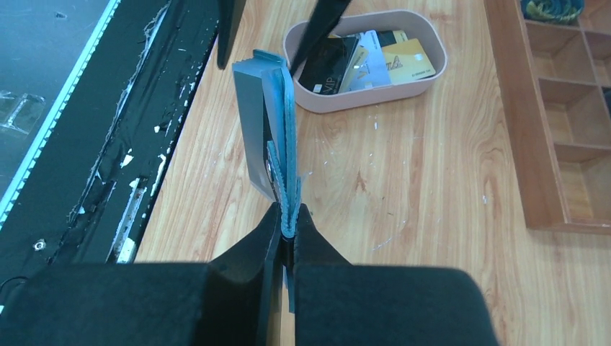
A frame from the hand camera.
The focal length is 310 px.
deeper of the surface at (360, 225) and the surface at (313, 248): the surface at (360, 225)
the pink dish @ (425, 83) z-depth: 35 centimetres
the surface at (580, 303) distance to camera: 33 centimetres
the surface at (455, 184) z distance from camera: 36 centimetres
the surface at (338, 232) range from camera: 32 centimetres
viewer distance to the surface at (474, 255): 34 centimetres
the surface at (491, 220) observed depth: 35 centimetres
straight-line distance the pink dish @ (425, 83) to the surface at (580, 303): 29 centimetres
